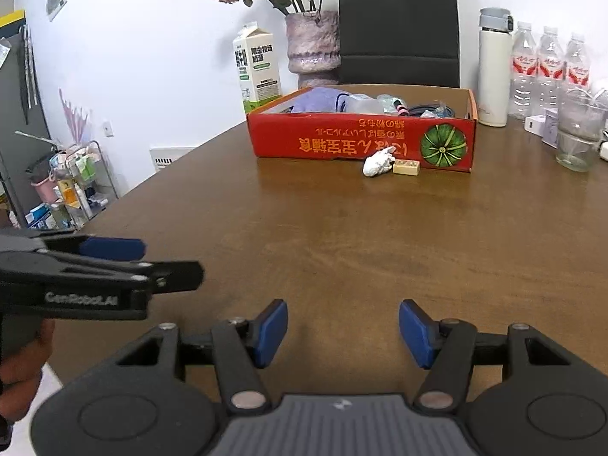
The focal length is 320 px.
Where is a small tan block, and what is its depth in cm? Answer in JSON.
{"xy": [403, 166], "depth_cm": 38.5}
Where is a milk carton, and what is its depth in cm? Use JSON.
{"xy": [255, 55], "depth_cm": 59.7}
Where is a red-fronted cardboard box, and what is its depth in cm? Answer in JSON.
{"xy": [439, 142], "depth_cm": 37.1}
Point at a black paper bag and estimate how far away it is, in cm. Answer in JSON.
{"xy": [398, 16], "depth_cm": 53.0}
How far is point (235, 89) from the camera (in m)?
0.898
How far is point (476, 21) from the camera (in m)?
0.555
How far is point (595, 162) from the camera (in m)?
0.406
